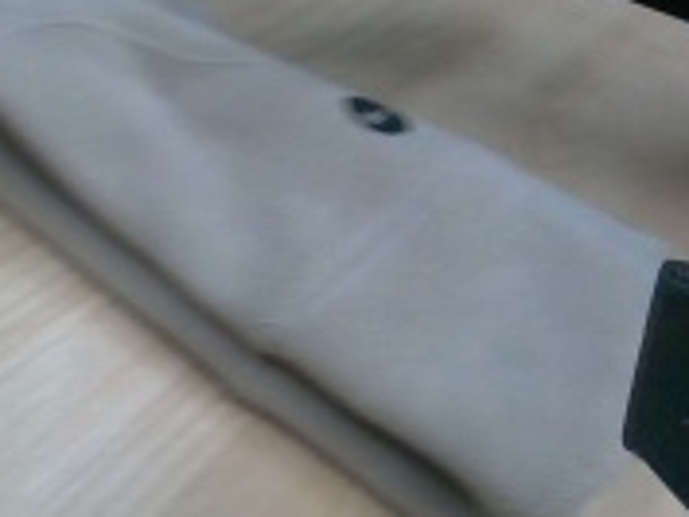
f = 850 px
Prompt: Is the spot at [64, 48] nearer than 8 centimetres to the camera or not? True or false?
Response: False.

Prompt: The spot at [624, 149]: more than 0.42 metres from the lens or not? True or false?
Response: False.

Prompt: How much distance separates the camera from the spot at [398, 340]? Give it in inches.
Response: About 6.7 inches.

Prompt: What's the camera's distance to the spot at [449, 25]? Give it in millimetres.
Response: About 332 millimetres.

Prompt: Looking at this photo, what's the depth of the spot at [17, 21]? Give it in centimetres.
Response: About 20.1 centimetres.

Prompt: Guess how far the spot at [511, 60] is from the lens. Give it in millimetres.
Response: About 319 millimetres.

